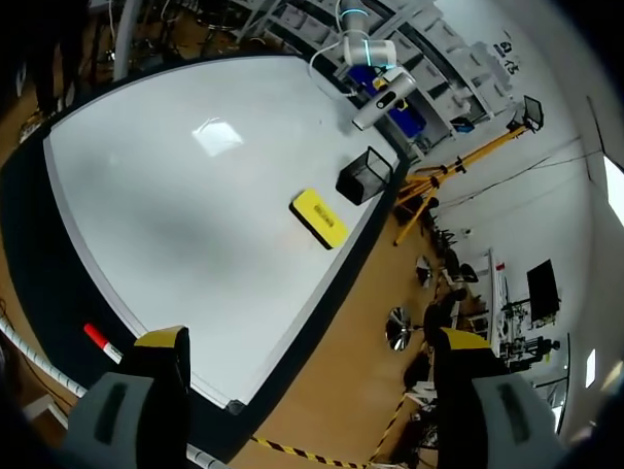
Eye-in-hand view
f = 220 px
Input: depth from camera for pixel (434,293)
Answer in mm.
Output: Approx. 2095 millimetres
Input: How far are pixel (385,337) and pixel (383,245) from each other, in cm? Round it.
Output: Approx. 77 centimetres
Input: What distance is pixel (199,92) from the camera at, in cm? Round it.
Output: Approx. 34 centimetres
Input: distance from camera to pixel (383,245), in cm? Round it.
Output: Approx. 180 centimetres
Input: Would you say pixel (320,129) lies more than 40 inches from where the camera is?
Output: Nope
